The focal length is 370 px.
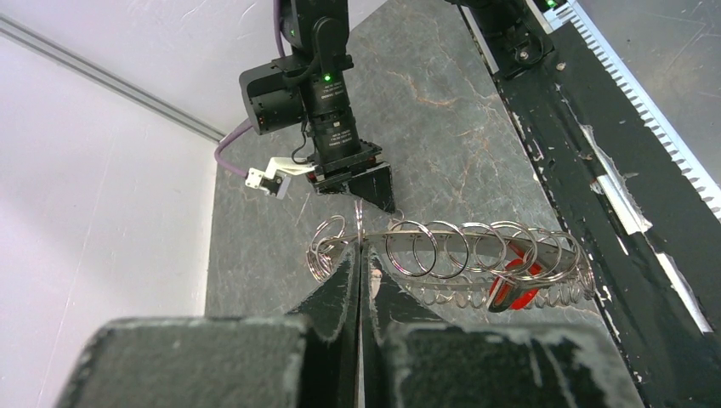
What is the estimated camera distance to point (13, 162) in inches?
25.81

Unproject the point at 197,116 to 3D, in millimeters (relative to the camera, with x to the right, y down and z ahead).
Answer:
(-459, -242, 994)

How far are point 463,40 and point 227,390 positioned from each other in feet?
2.096

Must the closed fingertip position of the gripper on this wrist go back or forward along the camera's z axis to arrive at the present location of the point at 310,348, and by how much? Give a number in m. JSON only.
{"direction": "back", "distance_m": 0.111}

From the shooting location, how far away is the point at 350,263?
0.120 meters

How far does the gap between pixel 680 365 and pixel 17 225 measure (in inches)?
36.27

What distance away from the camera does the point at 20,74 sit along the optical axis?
0.726m

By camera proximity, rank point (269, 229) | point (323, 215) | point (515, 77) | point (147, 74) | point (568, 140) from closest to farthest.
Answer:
1. point (568, 140)
2. point (515, 77)
3. point (323, 215)
4. point (269, 229)
5. point (147, 74)

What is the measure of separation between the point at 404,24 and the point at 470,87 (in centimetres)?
24.1

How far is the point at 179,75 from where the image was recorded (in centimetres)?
88.4

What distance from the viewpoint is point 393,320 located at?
7.7cm

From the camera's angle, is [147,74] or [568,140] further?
[147,74]

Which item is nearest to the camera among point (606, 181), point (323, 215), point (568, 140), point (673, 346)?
point (673, 346)

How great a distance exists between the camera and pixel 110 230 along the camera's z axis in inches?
28.98

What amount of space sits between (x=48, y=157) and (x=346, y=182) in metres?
0.639

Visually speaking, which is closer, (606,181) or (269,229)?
(606,181)

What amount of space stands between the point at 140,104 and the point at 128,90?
0.041 metres

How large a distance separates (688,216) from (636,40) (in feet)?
0.701

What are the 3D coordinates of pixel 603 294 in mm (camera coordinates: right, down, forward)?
(230, 87, 353)

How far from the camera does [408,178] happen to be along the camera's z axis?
556 mm

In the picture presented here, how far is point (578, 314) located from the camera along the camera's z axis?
1.184 ft

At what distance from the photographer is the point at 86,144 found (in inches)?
30.27

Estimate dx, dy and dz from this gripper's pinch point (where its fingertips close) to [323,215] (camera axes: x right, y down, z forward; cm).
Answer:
(-7.3, 0.0, 49.9)

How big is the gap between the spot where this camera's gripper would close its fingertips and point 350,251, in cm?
1.3

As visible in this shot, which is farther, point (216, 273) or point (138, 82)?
point (138, 82)

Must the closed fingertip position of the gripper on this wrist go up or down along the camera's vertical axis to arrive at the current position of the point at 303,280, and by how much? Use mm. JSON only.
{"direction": "down", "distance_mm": 110}

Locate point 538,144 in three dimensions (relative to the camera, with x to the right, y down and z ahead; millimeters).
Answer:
(210, -74, 445)
